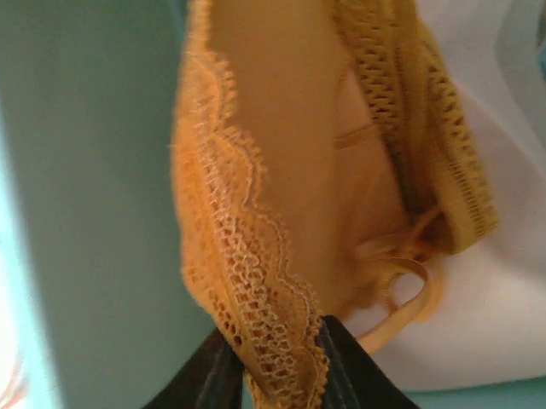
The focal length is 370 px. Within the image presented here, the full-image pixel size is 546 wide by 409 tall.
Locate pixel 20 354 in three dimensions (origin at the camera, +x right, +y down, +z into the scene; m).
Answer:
(-0.215, 0.127, 0.307)

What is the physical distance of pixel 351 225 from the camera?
5.07 inches

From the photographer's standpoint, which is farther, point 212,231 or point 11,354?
point 11,354

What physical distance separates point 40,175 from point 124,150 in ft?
0.12

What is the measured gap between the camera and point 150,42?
165mm

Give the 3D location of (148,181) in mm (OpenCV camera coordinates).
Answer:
(-49, -9, 144)

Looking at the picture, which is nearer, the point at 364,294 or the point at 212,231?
the point at 212,231

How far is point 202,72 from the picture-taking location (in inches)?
2.96

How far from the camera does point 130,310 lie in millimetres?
123

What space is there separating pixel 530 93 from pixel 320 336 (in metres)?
0.12

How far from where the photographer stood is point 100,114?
5.12 inches

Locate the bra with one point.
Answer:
(269,213)

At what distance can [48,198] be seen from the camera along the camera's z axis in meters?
0.10

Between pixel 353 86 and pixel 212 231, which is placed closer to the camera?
pixel 212 231

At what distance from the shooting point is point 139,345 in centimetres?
12.3

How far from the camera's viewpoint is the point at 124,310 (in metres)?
0.12

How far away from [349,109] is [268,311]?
0.264 ft

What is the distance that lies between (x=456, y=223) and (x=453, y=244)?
0.036ft
